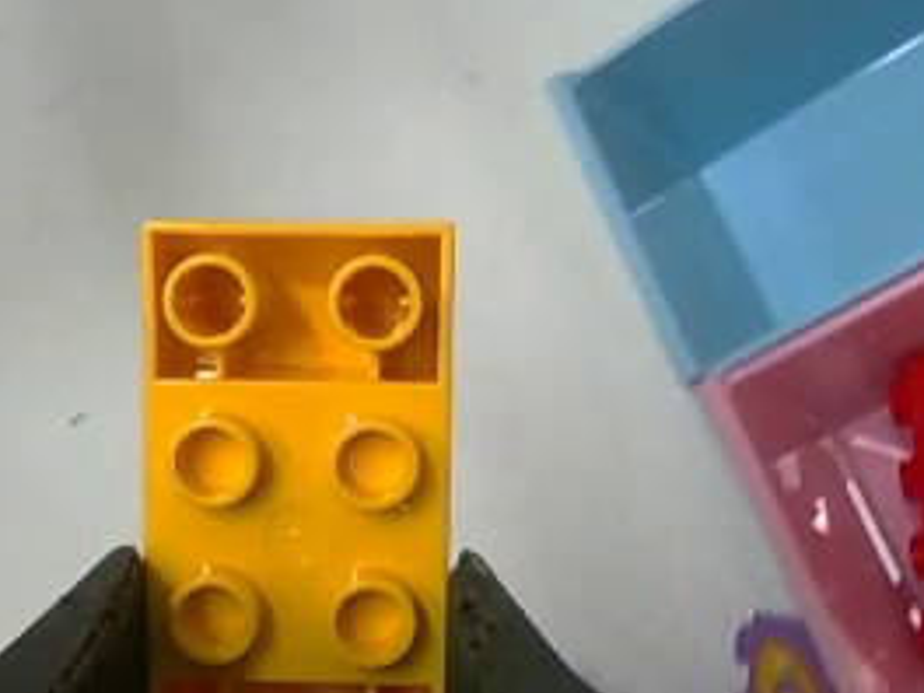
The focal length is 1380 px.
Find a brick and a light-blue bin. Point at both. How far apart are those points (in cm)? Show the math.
Brick: at (299, 519), depth ≈ 13.7 cm
Light-blue bin: at (918, 134), depth ≈ 31.8 cm
Difference across the image ≈ 15.7 cm
Depth difference = 31.8 - 13.7 = 18.1 cm
Distance = sqrt(difference across the image^2 + depth difference^2) = sqrt(15.7^2 + 18.1^2) = 24.0 cm
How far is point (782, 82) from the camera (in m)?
0.32
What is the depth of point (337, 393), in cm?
13.6
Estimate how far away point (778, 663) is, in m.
0.29
